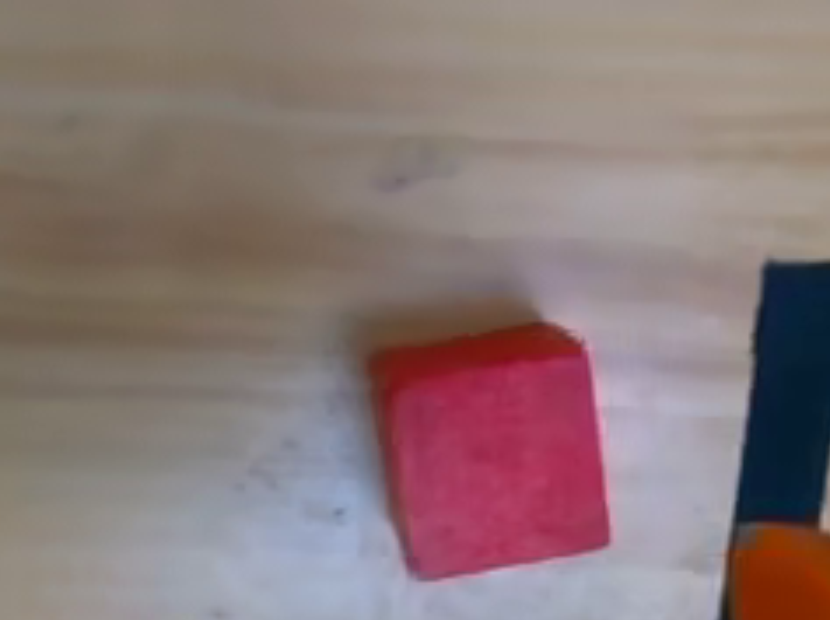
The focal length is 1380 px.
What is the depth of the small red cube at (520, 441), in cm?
26.2
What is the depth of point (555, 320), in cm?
29.7
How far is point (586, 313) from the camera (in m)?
0.30
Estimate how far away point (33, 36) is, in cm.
28.3
